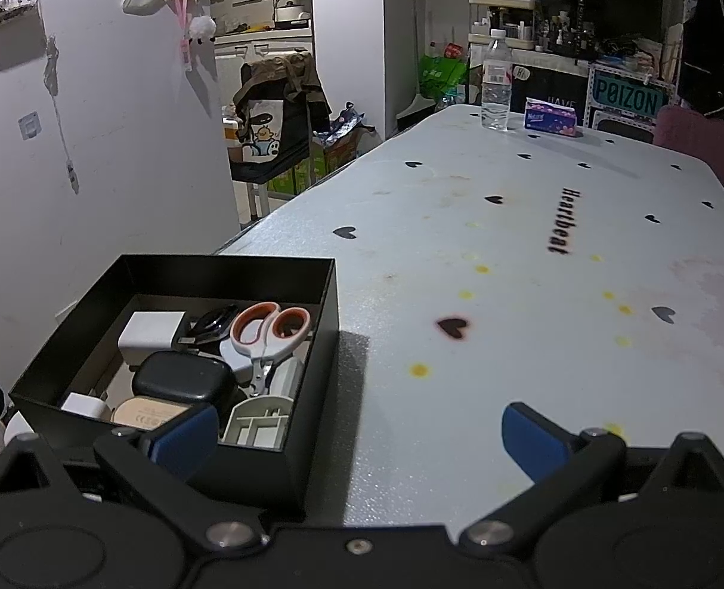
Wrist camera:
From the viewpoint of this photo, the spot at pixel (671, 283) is 41.9 centimetres away.
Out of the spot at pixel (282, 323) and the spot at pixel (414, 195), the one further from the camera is the spot at pixel (414, 195).
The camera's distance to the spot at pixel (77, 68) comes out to 82.4 centimetres.
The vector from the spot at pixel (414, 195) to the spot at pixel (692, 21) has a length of 171.0 centimetres.
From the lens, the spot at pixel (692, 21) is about 116.7 centimetres away.
